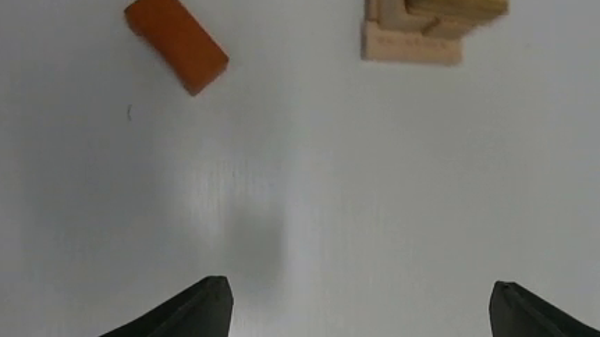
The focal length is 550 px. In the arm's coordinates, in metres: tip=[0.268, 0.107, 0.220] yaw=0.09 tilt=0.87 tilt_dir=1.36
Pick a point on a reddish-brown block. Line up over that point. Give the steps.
Reddish-brown block: at (158, 17)
Where the gripper would land: (243, 243)
Offset right in the image: about -0.053 m
Offset up in the image: about 0.139 m
Image right, in the arm's axes = (cos(yaw), sin(yaw)) = (cos(0.09), sin(0.09)) = (0.996, 0.090)
Image up, in the arm's axes = (-sin(yaw), cos(yaw)) = (-0.090, 0.996)
Move = offset right * image right + offset up * image up = -0.053 * (0.996, 0.090) + 0.139 * (-0.090, 0.996) = (-0.065, 0.134) m
Goal = tip + move = (0.268, 0.107) + (-0.065, 0.134) = (0.203, 0.241) m
Length of the move = sqrt((-0.065)^2 + 0.134^2) = 0.149 m
Lined up before moving (within 0.02 m)? 0.149 >= 0.02, so no
